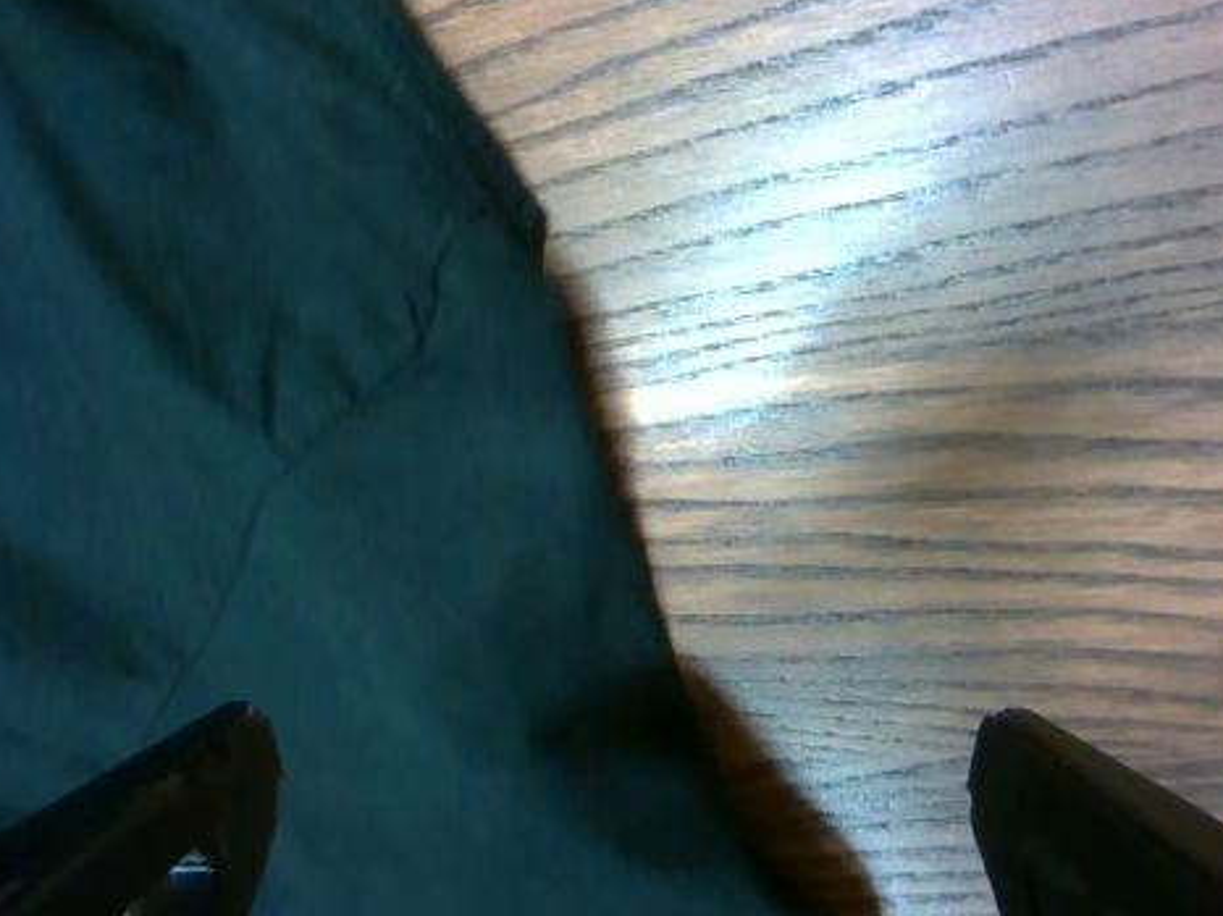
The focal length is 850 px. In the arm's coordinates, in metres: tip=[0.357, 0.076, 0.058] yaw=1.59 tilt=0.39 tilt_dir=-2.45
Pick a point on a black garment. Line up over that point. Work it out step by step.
Black garment: at (200, 473)
Spot straight below the gripper: (713, 583)
Offset right in the image ~ -0.109 m
Offset up in the image ~ 0.017 m
Image right, in the arm's axes = (cos(yaw), sin(yaw)) = (cos(1.59), sin(1.59)) = (-0.019, 1.000)
Image up, in the arm's axes = (-sin(yaw), cos(yaw)) = (-1.000, -0.019)
Move = offset right * image right + offset up * image up = -0.109 * (-0.019, 1.000) + 0.017 * (-1.000, -0.019) = (-0.015, -0.109) m
Target = tip + move = (0.357, 0.076) + (-0.015, -0.109) = (0.342, -0.033) m
Length of the move = sqrt((-0.015)**2 + (-0.109)**2) = 0.110 m
Lined up already (within 0.02 m)? 0.110 >= 0.02, so no
